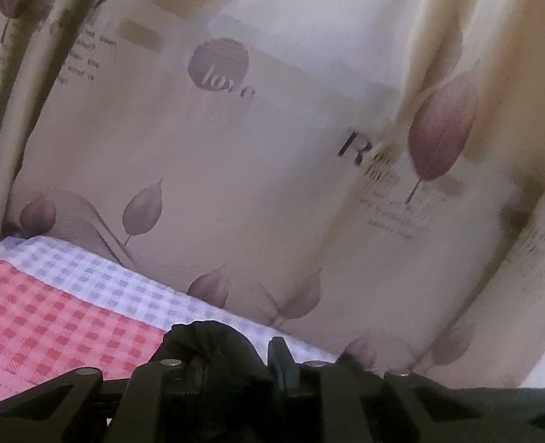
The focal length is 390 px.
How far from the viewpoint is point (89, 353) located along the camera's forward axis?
1.120 ft

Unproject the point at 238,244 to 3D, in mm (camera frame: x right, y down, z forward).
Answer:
(-47, 32, 532)

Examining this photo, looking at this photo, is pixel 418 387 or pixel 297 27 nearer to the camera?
pixel 418 387

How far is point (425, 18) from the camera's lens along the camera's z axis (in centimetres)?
42.8

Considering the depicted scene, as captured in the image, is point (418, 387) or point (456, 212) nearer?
point (418, 387)

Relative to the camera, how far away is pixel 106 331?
1.275ft

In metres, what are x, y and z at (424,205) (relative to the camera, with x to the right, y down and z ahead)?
(0.191, -0.022, 0.460)

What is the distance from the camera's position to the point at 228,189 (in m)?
0.513

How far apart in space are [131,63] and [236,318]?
1.238ft

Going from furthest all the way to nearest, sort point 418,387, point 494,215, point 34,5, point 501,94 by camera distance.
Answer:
point 494,215 → point 501,94 → point 34,5 → point 418,387

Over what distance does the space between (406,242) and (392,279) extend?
5.7 cm

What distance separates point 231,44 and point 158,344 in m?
0.378

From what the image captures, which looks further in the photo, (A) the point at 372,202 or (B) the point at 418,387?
(A) the point at 372,202

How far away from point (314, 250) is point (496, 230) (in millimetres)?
275

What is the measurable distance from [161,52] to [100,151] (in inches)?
6.06

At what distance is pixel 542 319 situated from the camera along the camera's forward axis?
510 millimetres

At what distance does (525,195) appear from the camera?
48.4 cm

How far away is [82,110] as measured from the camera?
43.0cm

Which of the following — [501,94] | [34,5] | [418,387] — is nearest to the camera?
[418,387]

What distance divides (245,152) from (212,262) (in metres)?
0.160

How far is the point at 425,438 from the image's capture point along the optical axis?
2.40 inches

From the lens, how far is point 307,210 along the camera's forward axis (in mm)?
514

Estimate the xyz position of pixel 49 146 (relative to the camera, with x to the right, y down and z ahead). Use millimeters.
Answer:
(-287, -104, 437)
